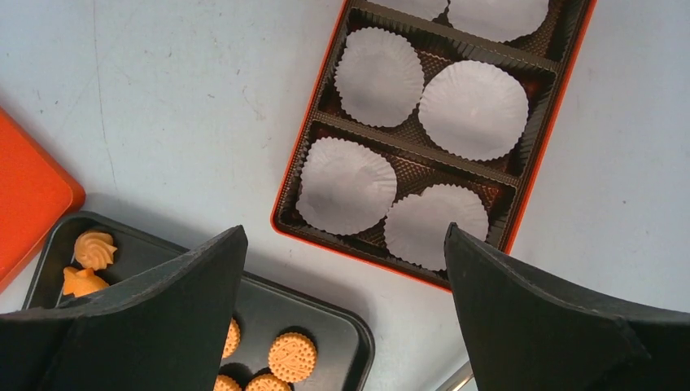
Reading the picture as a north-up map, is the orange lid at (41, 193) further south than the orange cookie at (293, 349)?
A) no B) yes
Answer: A
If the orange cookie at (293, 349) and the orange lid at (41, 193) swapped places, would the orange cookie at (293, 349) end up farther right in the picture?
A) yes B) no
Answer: B
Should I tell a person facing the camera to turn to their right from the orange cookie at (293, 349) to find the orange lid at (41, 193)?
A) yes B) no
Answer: A
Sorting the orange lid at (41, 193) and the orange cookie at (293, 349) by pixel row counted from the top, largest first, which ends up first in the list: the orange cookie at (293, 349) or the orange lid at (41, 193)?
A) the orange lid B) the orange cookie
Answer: B
